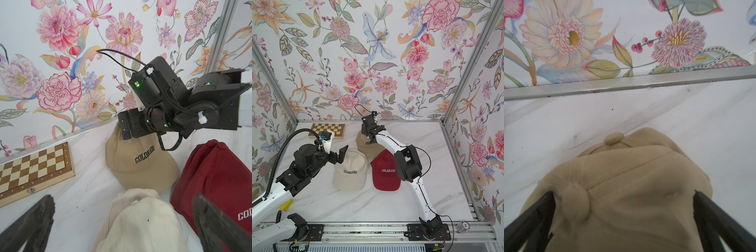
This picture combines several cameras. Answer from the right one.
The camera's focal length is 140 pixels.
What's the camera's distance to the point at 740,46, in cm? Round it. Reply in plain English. The point at 740,46 is at a depth of 27 centimeters.
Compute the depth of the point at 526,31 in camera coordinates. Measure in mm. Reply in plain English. Along the camera's viewing axis, the point at 526,31 is 198 millimeters out.
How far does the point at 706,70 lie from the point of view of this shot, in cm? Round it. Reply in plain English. The camera sees the point at 706,70 at a depth of 28 centimeters.
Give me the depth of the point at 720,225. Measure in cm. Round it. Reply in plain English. The point at 720,225 lies at roughly 7 centimeters from the camera.
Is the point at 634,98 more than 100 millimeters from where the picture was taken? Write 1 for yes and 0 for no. 1
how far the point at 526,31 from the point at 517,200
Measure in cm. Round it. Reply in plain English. A straight line from the point at 526,31 to the point at 517,200 would be 23 centimeters long.
